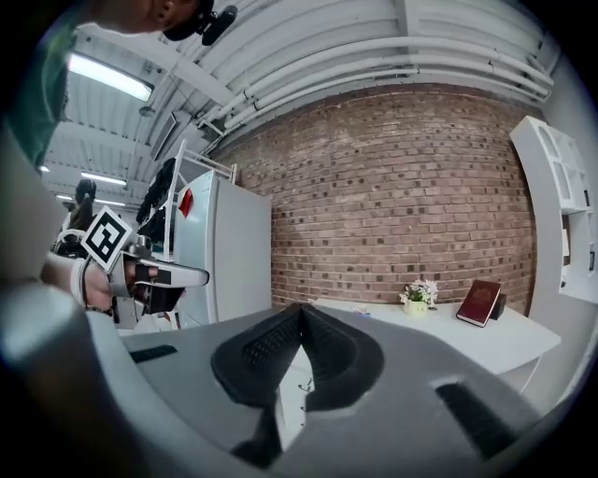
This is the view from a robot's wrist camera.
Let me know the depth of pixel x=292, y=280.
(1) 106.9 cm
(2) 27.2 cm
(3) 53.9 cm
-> 1
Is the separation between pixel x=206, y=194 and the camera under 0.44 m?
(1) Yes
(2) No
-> 2
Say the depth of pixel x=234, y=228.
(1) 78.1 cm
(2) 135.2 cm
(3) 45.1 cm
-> 1
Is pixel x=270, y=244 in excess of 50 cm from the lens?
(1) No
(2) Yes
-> 2
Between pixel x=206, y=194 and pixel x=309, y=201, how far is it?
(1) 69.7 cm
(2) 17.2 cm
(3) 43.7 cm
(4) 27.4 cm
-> 1
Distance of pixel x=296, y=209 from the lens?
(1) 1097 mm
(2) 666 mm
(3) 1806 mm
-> 1
